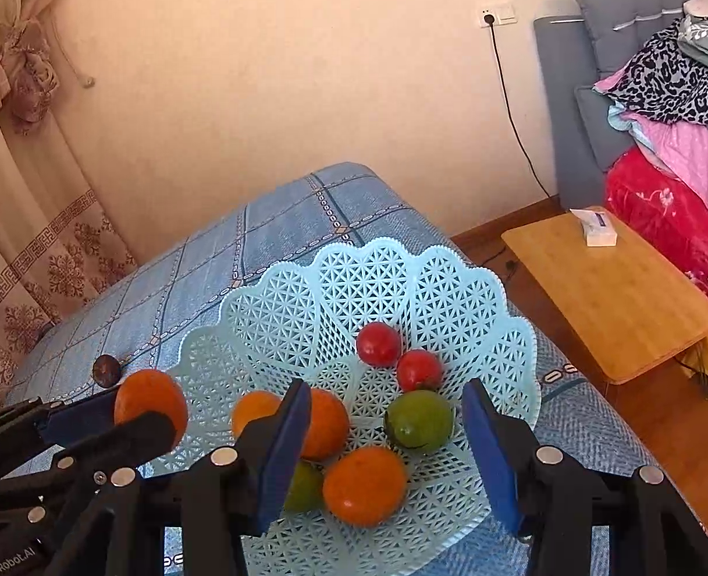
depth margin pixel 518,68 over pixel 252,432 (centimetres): 98.0
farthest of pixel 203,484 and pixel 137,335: pixel 137,335
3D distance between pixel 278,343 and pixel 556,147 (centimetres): 146.6
